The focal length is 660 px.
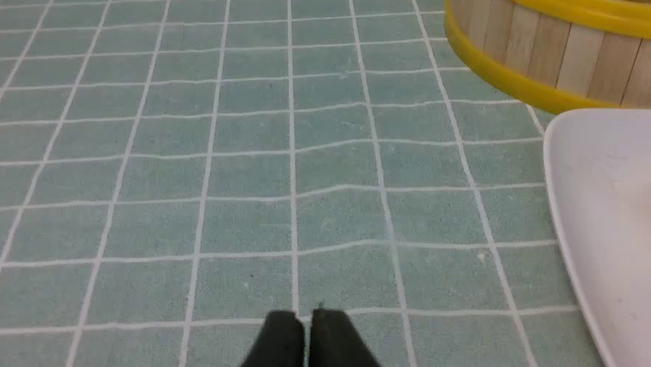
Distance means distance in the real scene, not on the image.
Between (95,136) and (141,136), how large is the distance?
27 mm

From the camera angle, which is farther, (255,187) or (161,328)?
(255,187)

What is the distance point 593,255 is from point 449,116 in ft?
0.41

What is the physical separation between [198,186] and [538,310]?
176 mm

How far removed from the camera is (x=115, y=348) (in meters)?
0.27

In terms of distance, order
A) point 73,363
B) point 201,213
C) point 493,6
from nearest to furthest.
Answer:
point 73,363 → point 201,213 → point 493,6

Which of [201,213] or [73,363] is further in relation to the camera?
[201,213]

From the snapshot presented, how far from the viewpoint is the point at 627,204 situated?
0.33m

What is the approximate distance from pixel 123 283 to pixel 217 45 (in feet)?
0.70

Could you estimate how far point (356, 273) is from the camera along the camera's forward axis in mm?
303

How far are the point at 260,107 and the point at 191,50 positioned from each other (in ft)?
0.28

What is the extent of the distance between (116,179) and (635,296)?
0.26 meters

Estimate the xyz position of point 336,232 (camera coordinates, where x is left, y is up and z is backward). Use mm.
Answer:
(-5, -24, -322)

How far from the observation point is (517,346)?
27.4cm

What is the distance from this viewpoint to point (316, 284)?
11.73 inches

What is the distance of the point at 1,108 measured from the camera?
0.40 meters

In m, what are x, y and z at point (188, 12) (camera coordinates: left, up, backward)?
(0.102, 0.127, -0.493)

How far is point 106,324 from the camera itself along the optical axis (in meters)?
0.28

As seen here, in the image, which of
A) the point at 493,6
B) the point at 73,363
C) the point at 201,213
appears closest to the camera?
the point at 73,363

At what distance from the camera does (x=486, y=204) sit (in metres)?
0.34

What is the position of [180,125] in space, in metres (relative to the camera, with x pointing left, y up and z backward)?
(0.085, 0.034, -0.386)

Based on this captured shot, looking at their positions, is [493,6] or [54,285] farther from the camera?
[493,6]

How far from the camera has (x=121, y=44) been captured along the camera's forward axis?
457mm
